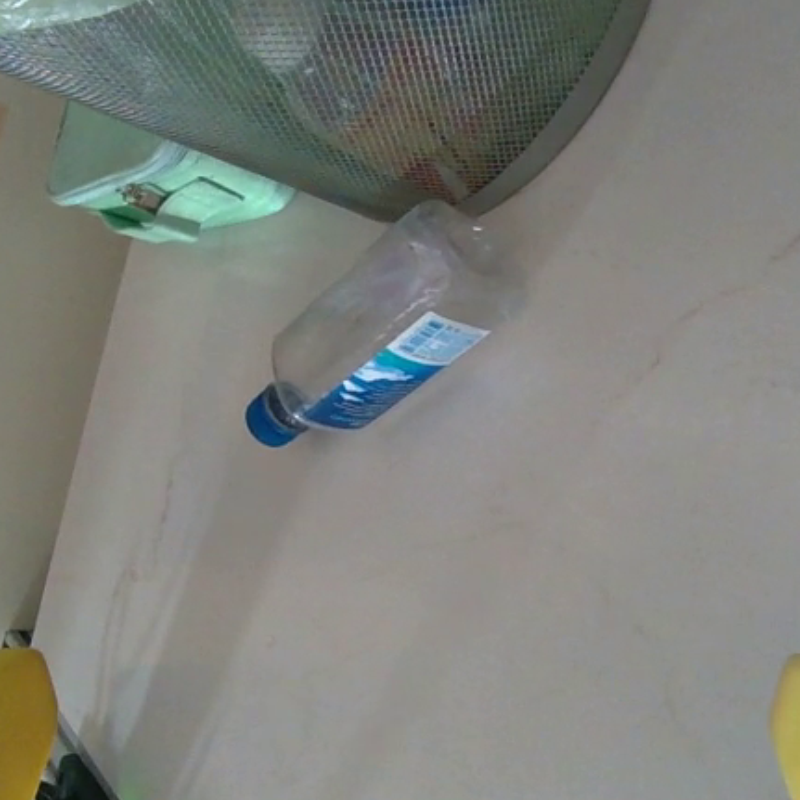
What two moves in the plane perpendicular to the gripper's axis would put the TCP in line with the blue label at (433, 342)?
Right: 0.4 inches, down: 1.4 inches
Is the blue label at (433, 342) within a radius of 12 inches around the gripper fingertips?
Yes
